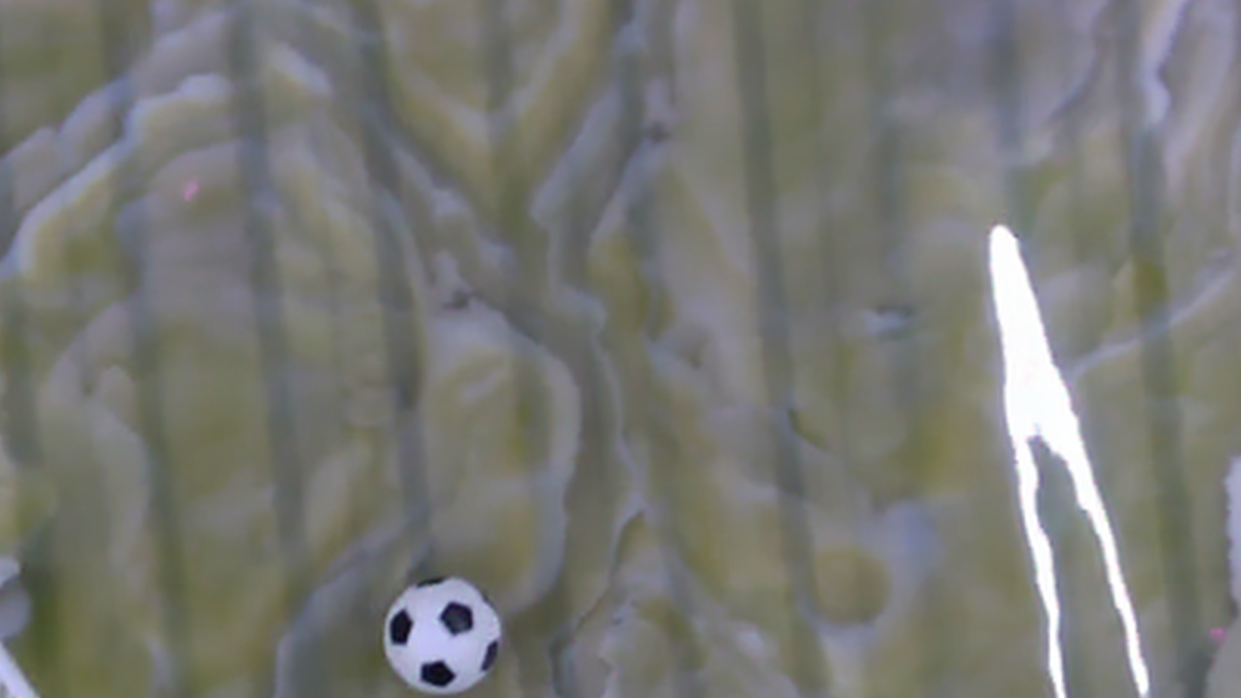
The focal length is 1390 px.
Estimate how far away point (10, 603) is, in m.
0.44
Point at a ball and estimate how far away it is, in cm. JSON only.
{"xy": [442, 622], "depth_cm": 41.1}
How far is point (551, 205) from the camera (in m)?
0.44
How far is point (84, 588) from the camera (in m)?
0.44
